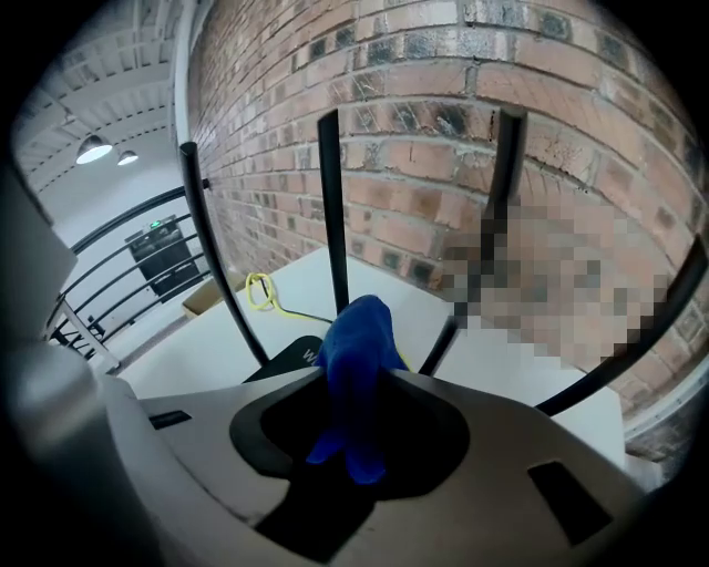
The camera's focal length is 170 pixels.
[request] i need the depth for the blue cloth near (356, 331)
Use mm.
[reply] around 102 millimeters
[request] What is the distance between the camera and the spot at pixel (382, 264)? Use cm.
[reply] around 35.0 centimeters
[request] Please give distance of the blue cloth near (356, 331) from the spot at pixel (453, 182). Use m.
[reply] around 0.240 meters
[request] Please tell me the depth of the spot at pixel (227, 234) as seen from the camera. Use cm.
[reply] around 116.7 centimeters
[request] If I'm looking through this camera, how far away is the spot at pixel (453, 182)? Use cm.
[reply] around 19.5 centimeters
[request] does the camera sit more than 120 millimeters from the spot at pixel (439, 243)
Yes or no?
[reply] yes
